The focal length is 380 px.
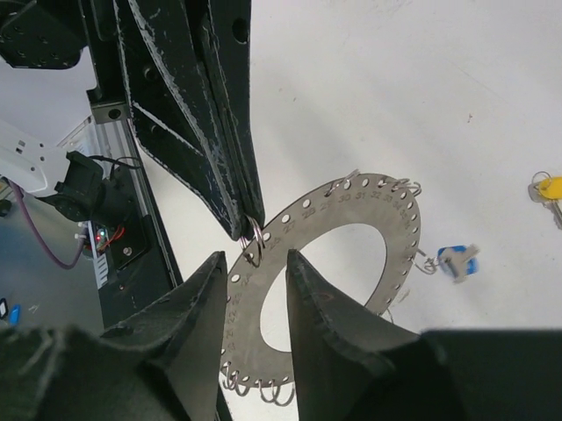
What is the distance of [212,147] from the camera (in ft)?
0.487

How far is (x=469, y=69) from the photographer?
0.461 meters

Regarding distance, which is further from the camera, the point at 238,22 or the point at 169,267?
the point at 169,267

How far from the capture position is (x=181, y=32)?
5.52 inches

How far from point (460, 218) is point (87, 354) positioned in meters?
0.417

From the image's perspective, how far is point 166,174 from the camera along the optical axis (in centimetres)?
62.2

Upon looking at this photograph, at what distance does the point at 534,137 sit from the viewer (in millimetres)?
400

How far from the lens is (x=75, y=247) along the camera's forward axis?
0.657 metres

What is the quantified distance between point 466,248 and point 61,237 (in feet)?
2.190

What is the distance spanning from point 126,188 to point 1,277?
34.5 cm

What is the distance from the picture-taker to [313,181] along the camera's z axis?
0.493 metres

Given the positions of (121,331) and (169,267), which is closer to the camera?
(121,331)

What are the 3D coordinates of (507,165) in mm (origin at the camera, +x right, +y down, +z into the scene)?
(232, -46, 400)

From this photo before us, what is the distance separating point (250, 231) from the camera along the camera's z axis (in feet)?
0.525

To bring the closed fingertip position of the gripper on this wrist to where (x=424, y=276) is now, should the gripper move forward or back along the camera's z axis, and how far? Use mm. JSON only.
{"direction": "forward", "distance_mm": 243}

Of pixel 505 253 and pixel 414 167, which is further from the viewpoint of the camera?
pixel 414 167

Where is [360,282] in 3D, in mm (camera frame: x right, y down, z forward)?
(86, 79, 416)

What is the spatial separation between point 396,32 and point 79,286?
62.6cm

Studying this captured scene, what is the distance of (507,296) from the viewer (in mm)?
356

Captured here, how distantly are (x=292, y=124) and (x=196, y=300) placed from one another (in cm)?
47.7

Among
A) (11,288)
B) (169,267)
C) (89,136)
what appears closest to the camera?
(169,267)

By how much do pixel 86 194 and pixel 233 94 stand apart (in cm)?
47.8

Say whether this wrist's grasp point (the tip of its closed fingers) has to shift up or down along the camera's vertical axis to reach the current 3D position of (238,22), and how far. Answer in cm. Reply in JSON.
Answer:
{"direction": "up", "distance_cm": 9.4}

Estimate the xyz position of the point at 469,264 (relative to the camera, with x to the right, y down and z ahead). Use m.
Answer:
(0.184, 0.053, 0.379)

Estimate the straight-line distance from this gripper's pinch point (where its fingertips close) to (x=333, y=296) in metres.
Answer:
0.057

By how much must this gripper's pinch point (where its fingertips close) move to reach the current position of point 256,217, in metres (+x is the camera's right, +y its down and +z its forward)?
(0.000, -0.016, 0.008)

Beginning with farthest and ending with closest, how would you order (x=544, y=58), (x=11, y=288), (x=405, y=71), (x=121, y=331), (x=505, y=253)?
(x=11, y=288)
(x=405, y=71)
(x=544, y=58)
(x=505, y=253)
(x=121, y=331)
